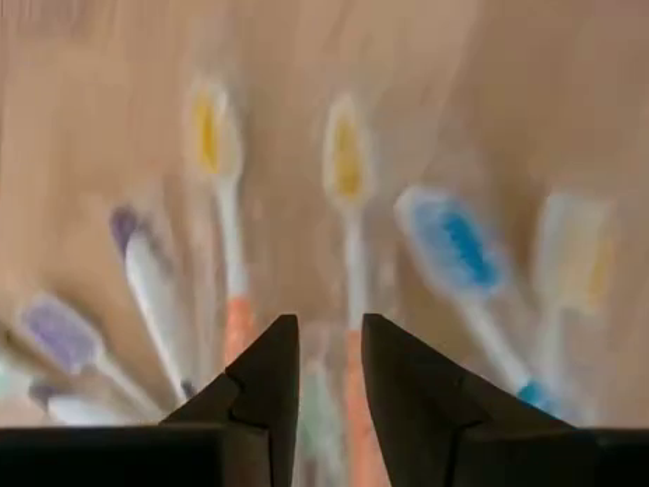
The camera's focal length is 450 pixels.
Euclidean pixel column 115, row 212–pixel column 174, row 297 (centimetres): 4
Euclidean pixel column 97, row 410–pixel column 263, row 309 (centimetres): 9
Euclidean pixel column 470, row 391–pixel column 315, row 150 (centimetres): 9
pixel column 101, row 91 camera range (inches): 5
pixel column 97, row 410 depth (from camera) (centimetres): 17
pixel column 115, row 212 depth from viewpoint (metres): 0.15
